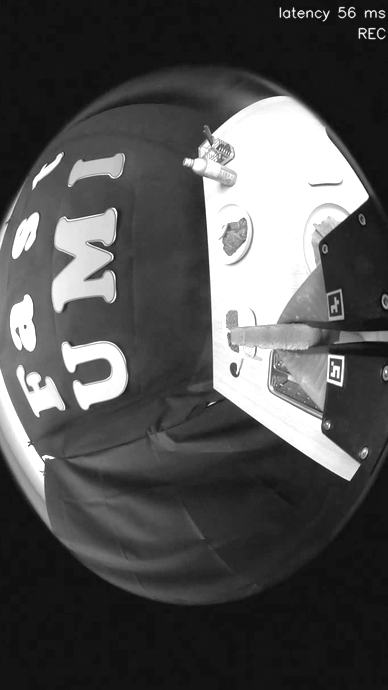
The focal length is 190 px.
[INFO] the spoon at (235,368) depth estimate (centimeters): 60.8
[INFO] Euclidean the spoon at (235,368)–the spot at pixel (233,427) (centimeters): 46.6
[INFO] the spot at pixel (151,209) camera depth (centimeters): 56.4
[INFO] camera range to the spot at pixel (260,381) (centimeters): 50.1
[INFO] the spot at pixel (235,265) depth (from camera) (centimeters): 52.5
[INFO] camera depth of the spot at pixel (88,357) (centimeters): 61.5
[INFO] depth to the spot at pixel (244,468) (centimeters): 69.7
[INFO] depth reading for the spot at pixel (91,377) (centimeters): 64.4
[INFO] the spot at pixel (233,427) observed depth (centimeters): 89.8
